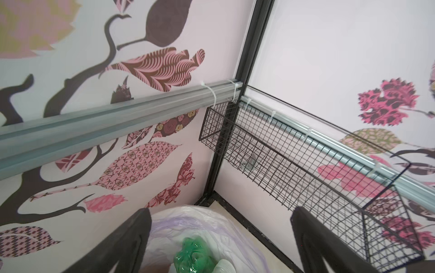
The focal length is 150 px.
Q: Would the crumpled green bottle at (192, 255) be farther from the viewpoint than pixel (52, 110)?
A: yes
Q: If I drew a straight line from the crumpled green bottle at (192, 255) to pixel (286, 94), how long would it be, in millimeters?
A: about 387 millimeters
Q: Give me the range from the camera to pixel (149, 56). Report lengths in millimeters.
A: about 211 millimeters
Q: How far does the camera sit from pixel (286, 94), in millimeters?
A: about 389 millimeters
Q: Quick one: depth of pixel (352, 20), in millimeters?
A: about 283 millimeters
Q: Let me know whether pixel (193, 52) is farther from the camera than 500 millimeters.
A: no
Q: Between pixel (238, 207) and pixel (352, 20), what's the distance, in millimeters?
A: about 619 millimeters
